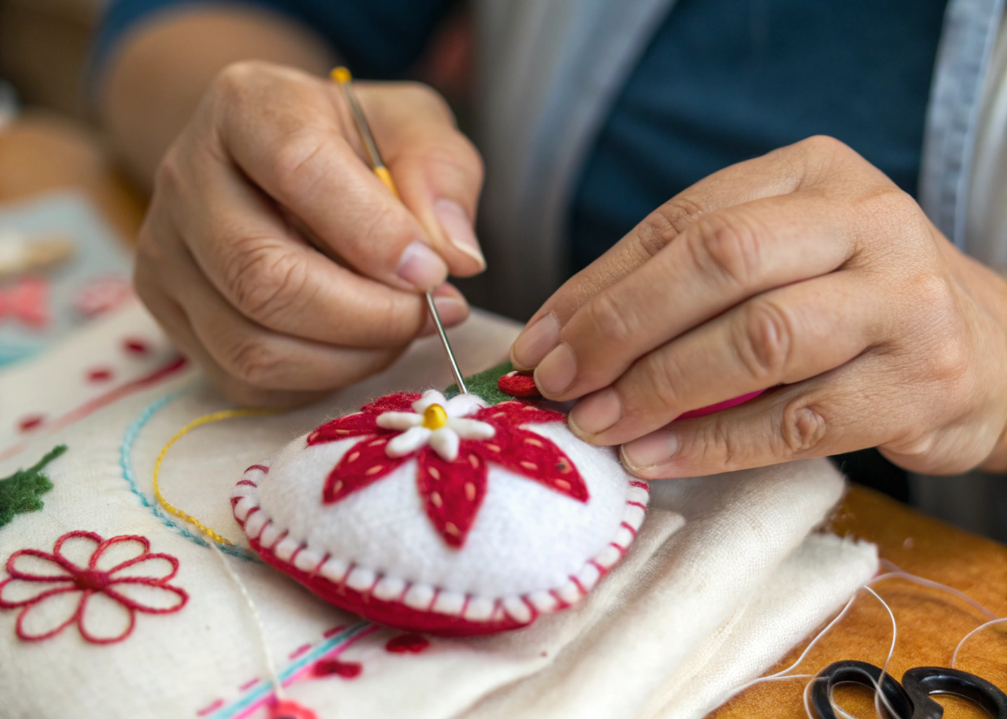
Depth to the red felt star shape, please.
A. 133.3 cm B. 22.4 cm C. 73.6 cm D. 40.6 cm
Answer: B
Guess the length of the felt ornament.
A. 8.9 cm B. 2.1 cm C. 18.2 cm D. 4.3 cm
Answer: A
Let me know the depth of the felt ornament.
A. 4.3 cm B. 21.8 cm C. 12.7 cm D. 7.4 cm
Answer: B
